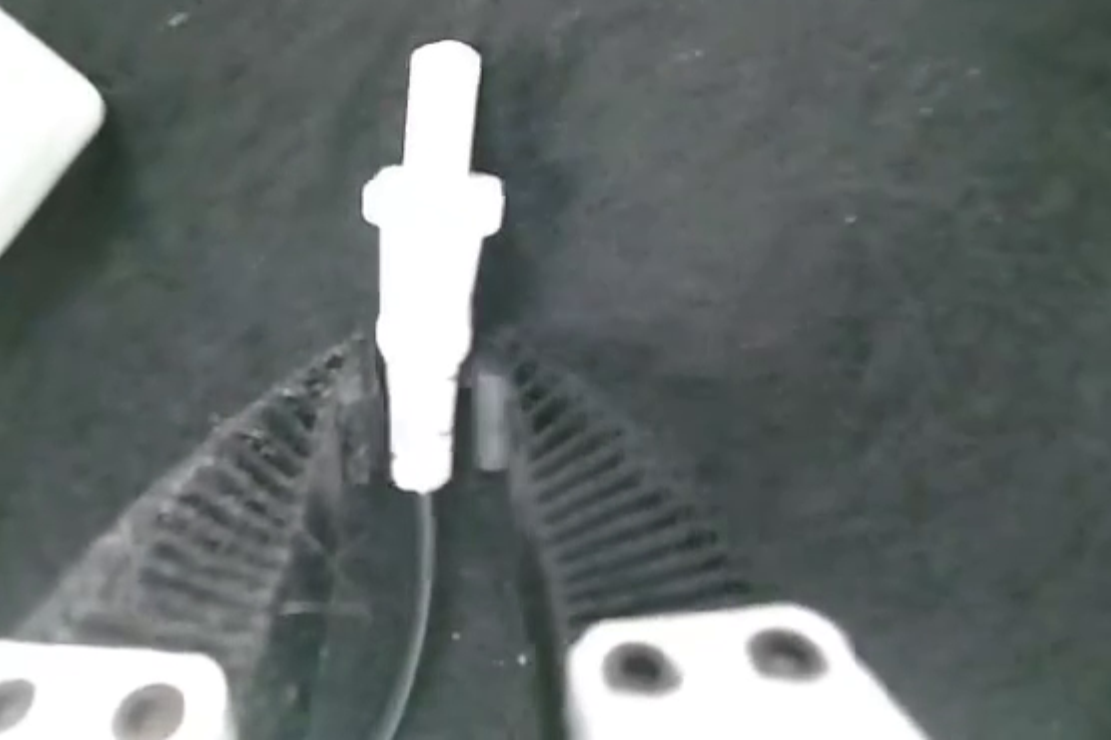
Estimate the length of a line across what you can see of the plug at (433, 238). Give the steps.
Real size ≈ 5.6 cm
Edge pixels: (433, 45), (433, 491)
Apparent size = 491 - 45 = 446 px
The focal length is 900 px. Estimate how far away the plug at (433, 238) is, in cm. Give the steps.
Distance from the camera = focal length · real size / apparent size = 900 · 5.6 / 446 = 11.3 cm
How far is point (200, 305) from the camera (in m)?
0.119
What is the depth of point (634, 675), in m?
0.076
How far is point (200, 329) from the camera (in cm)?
12.0
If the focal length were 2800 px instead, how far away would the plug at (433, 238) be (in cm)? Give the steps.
Distance from the camera = focal length · real size / apparent size = 2800 · 5.6 / 446 = 35.2 cm
